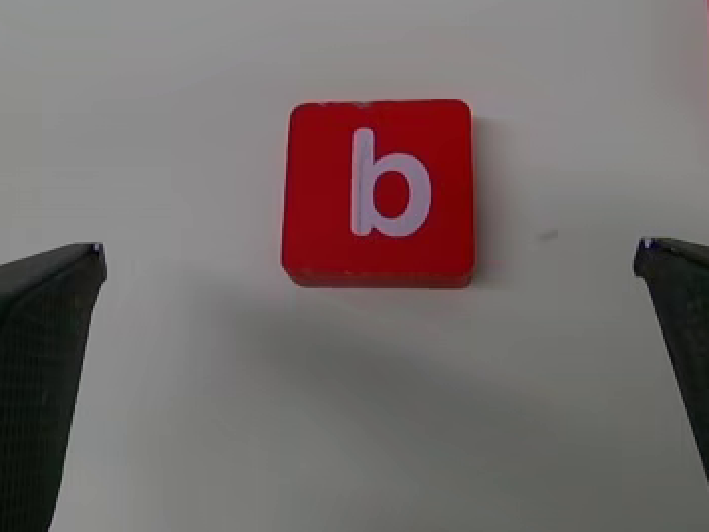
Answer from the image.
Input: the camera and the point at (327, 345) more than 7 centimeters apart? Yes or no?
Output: yes
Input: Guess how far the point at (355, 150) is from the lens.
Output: 13.1 centimeters
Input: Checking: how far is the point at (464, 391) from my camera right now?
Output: 12.9 centimeters
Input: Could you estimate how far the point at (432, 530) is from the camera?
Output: 12.2 centimeters
